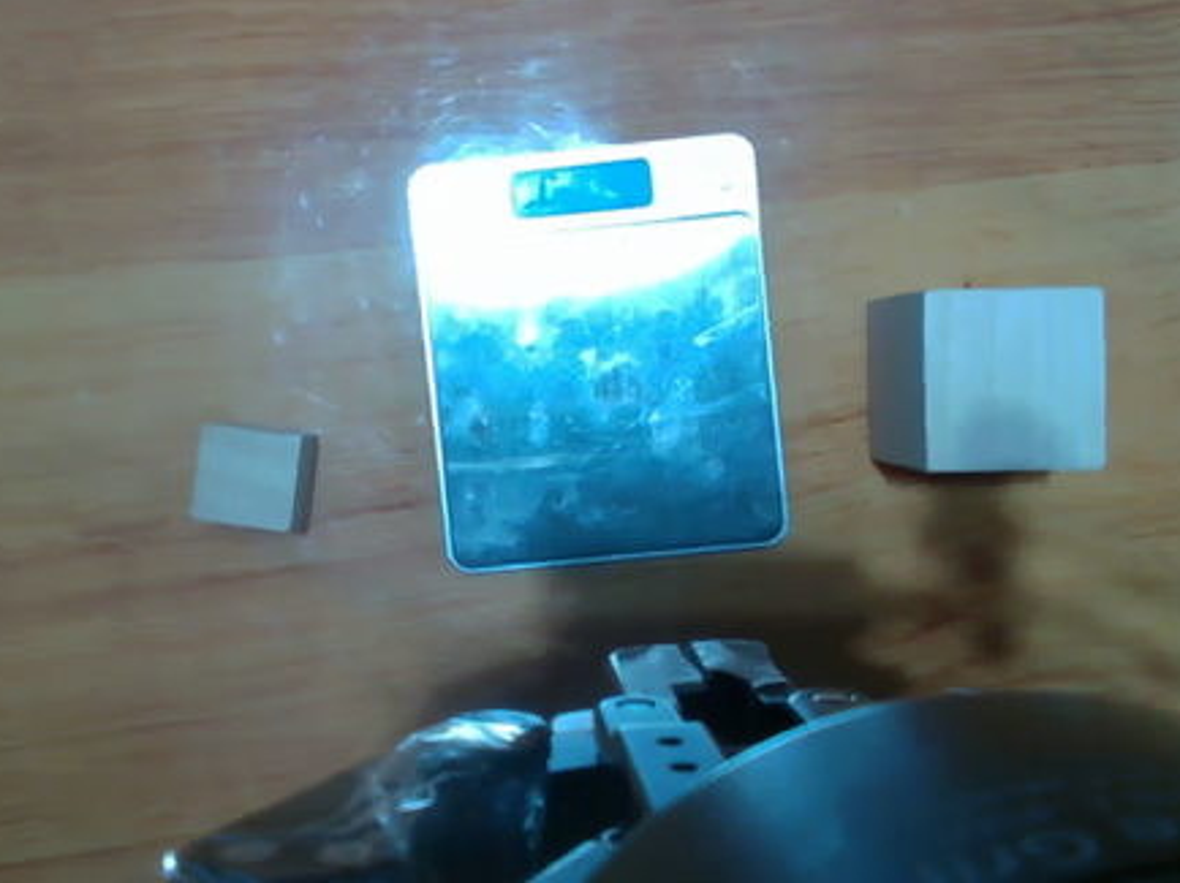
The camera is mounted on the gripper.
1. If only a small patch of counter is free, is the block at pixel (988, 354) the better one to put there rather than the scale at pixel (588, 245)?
yes
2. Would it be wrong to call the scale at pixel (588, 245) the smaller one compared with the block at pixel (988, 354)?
yes
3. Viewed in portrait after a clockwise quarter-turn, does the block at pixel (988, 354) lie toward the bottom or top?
bottom
